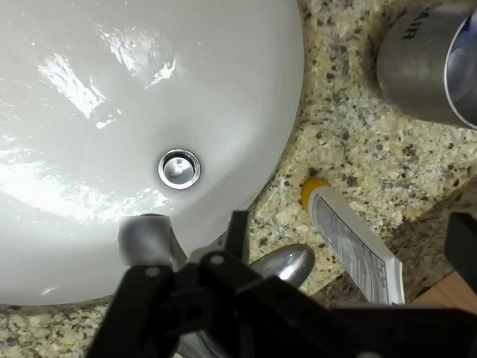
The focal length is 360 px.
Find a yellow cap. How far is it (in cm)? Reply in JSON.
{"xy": [314, 183], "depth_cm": 31.5}
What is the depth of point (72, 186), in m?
0.30
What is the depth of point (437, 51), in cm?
20.5
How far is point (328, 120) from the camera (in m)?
0.31
